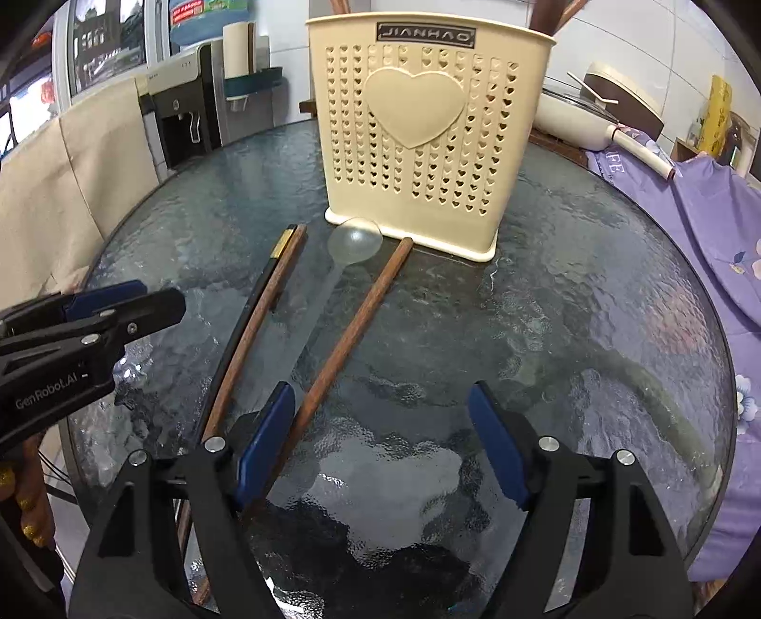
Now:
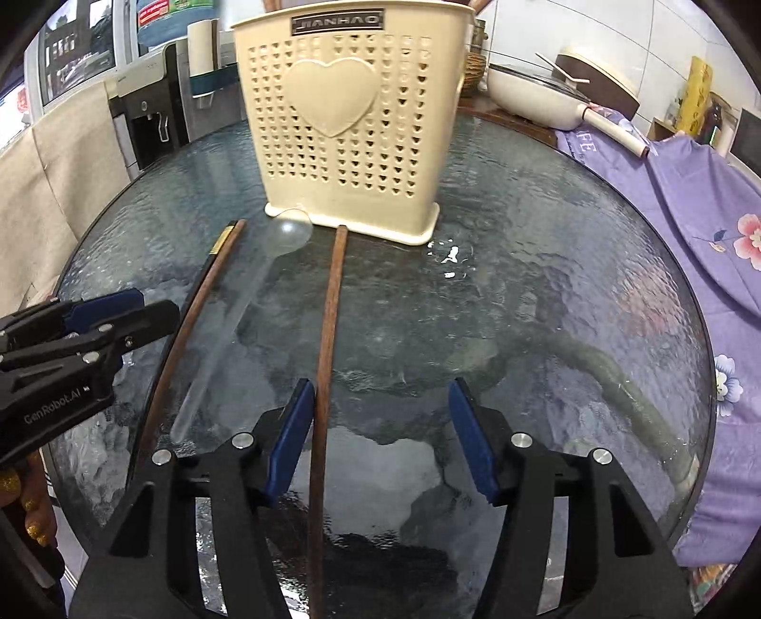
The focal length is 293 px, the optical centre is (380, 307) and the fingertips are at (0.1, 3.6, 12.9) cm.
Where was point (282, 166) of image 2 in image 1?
[350, 173]
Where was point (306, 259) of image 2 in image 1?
[374, 269]
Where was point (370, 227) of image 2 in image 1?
[438, 241]
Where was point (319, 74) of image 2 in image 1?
[404, 83]
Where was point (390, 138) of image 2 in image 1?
[469, 156]
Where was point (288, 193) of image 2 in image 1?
[354, 201]
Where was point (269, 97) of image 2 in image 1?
[346, 101]
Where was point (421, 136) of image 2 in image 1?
[500, 157]
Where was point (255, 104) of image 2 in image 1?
[329, 106]
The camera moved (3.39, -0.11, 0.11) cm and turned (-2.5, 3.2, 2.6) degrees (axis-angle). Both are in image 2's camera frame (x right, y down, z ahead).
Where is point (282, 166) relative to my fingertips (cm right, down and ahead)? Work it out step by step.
Same point in image 1: (350, 173)
Lens distortion: too large to triangulate
Depth by eye ≈ 18.2 cm
Right of the camera ≈ -6.9 cm
Down from the camera ≈ -9.9 cm
From the fingertips = (right, down, depth) - fingertips = (-6.9, -9.9, 18.2) - (0.1, 3.6, 12.9) = (-7.0, -13.5, 5.3) cm
Between the fingers? no
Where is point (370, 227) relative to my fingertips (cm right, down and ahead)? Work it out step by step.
Same point in image 1: (438, 241)
Lens distortion: small
Without the rotation = (438, 241) rotated by (2.5, -3.2, -2.6) degrees = (418, 226)
Parallax in x = 418 - 370 = 48 px
Pixels from centre = 418 - 380 = 38 px
Depth = (focal length · move right - pixels from centre · move ahead) / parallax = (293 · 3.39 - 38 · 0.11) / 48 = (993.27 - 4.18) / 48 = 989.09 / 48 = 20.6 cm
Right of the camera ≈ -0.7 cm
Down from the camera ≈ -5.8 cm
From the fingertips = (right, down, depth) - fingertips = (-0.7, -5.8, 20.6) - (0.1, 3.6, 12.9) = (-0.8, -9.4, 7.7) cm
Between the fingers? no
